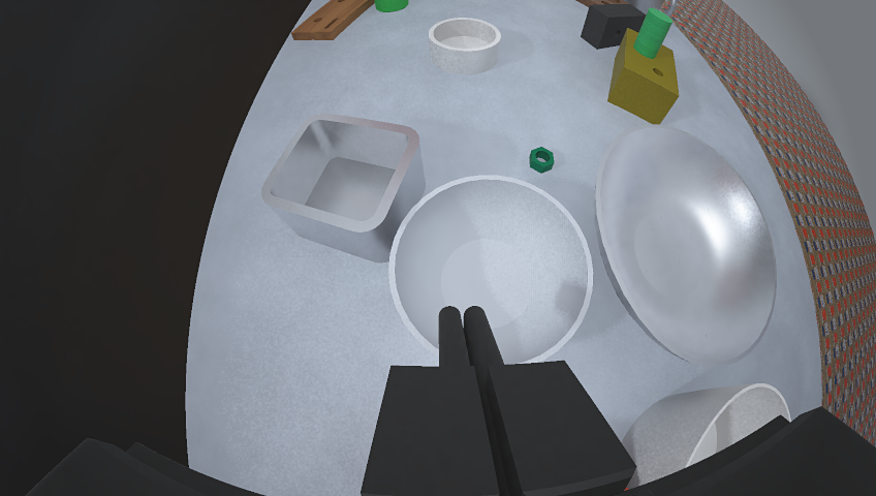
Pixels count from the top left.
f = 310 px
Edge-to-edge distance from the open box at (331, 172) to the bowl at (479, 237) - 5 mm
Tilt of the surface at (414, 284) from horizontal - 56 degrees
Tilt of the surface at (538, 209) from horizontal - 70 degrees
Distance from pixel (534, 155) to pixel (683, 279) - 140 mm
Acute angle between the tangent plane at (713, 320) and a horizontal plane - 39 degrees
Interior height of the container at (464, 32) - 20 mm
